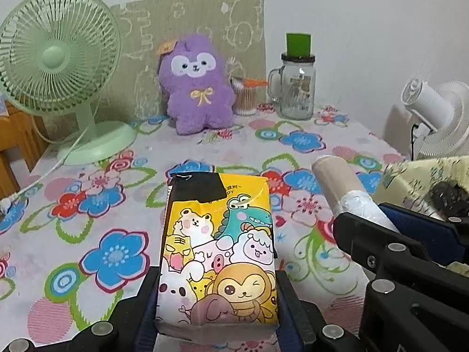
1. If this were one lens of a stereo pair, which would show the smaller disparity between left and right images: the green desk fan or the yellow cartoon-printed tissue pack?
the green desk fan
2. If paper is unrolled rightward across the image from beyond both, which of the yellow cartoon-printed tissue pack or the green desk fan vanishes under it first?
the green desk fan
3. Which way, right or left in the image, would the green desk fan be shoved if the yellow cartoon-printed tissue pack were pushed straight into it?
left
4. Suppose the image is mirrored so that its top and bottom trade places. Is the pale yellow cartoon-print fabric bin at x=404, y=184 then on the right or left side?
right
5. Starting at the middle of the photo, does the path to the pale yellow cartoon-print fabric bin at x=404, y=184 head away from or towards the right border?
towards
